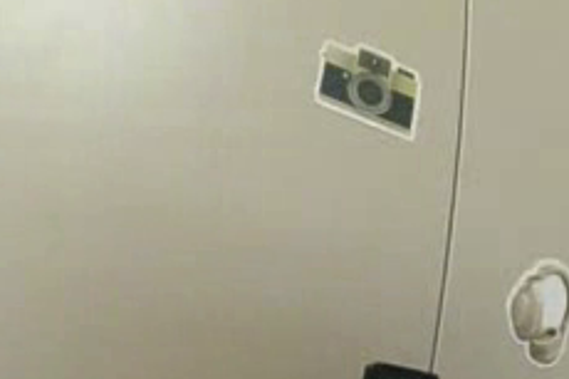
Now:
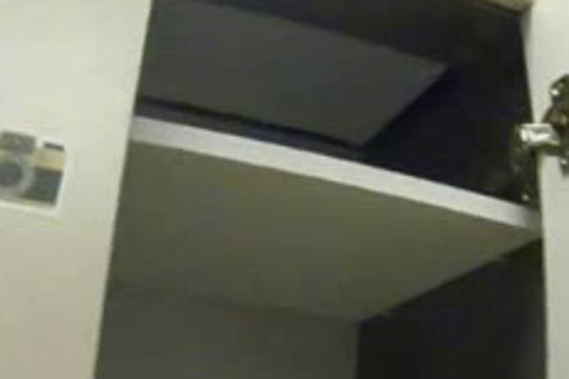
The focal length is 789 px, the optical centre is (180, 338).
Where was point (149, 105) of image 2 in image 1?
hidden
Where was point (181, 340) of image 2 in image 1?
hidden
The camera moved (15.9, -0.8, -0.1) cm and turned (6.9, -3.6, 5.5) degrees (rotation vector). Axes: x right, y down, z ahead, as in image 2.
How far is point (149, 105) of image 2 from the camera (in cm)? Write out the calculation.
Match in image 1: hidden, so can't triangulate
Estimated depth ≈ 64.1 cm
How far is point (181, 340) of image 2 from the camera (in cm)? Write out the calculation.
Match in image 1: hidden, so can't triangulate
Estimated depth ≈ 63.4 cm
